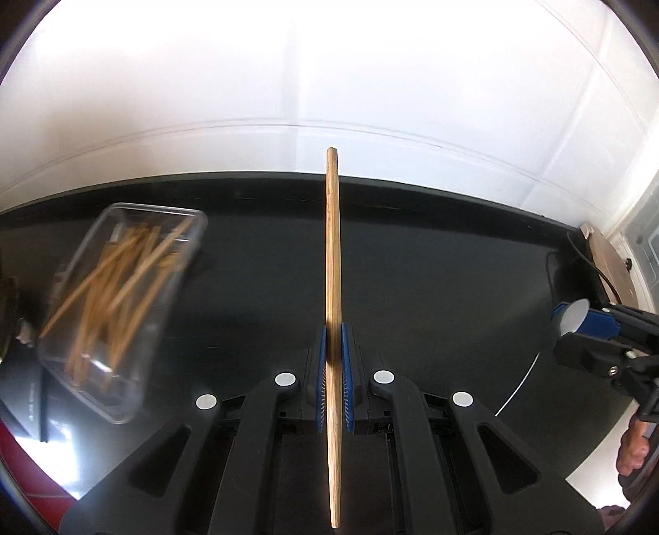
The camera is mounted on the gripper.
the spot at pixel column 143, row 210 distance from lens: 30.5 cm
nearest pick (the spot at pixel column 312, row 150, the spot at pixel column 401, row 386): The spot at pixel column 401, row 386
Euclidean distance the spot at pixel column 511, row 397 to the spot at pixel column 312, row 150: 42.8 cm
